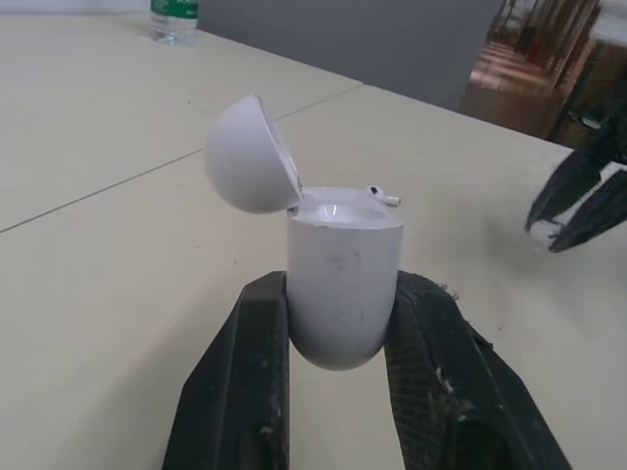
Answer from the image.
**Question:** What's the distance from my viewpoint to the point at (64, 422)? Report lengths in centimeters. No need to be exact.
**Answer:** 14 cm.

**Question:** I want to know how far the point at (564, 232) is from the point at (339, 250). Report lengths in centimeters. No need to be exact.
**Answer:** 22 cm.

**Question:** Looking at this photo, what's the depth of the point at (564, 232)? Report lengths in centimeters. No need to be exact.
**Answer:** 25 cm.

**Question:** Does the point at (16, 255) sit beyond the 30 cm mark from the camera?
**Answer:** No.

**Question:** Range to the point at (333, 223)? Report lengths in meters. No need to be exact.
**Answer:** 0.07 m.

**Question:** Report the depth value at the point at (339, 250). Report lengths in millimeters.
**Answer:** 74 mm.

